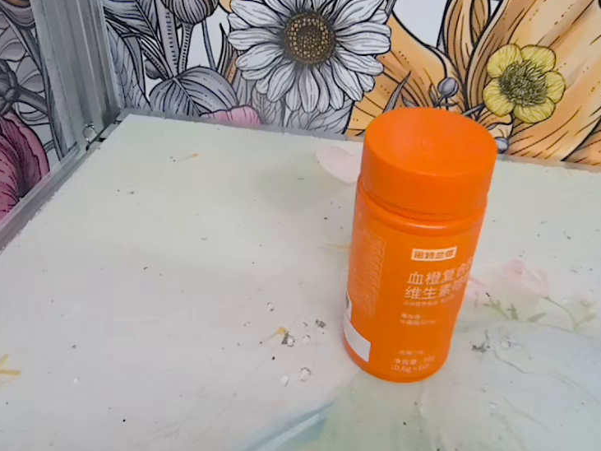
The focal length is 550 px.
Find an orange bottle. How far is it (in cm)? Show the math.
Pixel: (431, 153)
Edge pixels: (353, 232), (472, 257)
Apparent size = √((472 − 353)² + (257 − 232)²) = 122 px
Actual size ≈ 4.8 cm
Distance = focal length × actual size / apparent size = 550 × 4.8 / 122 = 21.6 cm
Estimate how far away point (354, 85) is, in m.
0.46
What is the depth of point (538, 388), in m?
0.26
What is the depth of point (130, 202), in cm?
36.5
